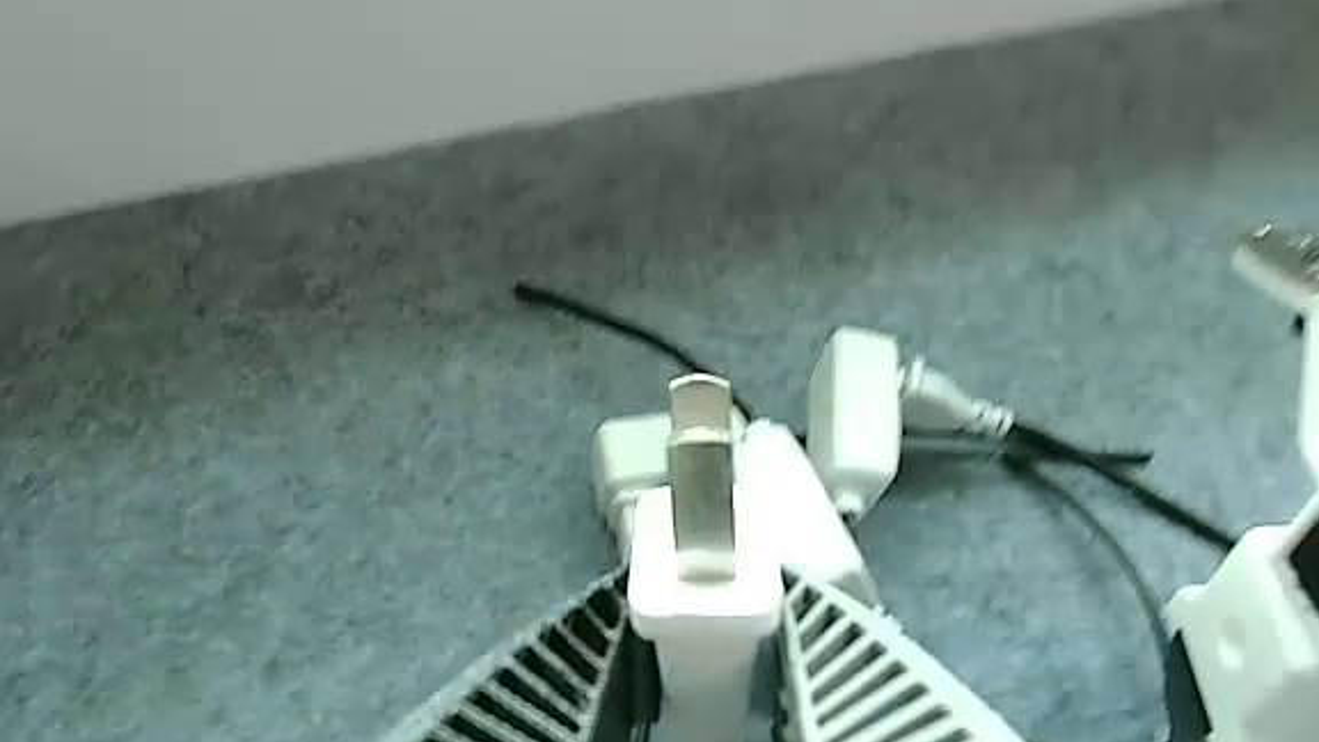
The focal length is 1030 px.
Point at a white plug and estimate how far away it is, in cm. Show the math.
Position in the image: (704, 589)
Opposite edges: (630, 609), (779, 609)
Span in pixels = 779 - 630 = 149 px
Physical span ≈ 1.6 cm
Depth = focal length * physical span / span in pixels = 1030 * 1.6 / 149 = 11.1 cm
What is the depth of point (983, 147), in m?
0.43
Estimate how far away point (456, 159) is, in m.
0.41
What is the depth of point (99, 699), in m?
0.28
